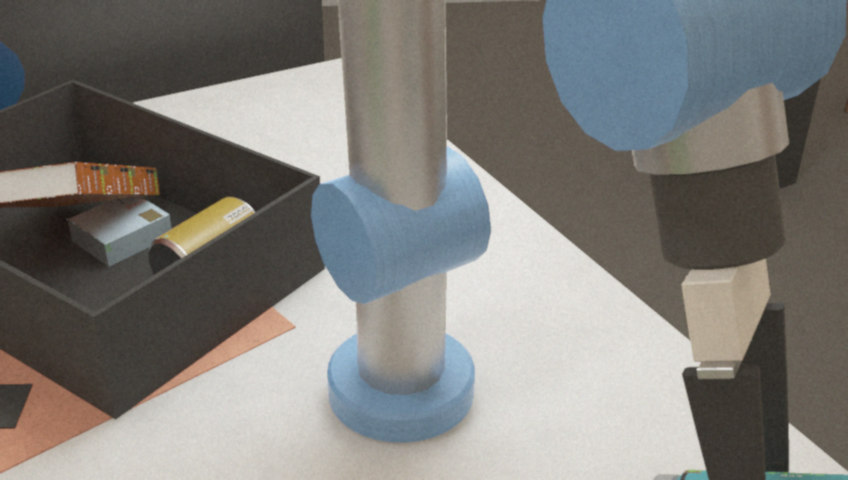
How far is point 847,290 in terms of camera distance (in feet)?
7.230

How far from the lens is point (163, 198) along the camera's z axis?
129.1cm

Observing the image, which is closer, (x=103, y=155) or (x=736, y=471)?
(x=736, y=471)

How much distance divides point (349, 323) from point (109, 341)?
0.857ft

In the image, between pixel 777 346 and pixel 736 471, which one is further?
pixel 777 346

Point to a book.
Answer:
[74,184]

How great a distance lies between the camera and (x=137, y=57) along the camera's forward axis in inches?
63.61

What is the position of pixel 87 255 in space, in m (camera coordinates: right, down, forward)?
(-0.381, 0.018, 1.187)

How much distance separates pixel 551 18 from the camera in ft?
1.836

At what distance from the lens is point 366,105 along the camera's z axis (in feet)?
2.638

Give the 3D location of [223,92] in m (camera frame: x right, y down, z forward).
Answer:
(-0.297, -0.218, 1.552)

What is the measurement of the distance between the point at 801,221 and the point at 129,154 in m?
1.680

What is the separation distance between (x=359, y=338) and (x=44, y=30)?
85.6 cm

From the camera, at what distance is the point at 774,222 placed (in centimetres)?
55.6

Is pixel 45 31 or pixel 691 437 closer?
pixel 691 437

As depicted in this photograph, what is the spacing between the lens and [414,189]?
0.838 m

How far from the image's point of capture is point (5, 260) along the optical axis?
1177 mm

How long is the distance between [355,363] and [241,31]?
85.6 centimetres
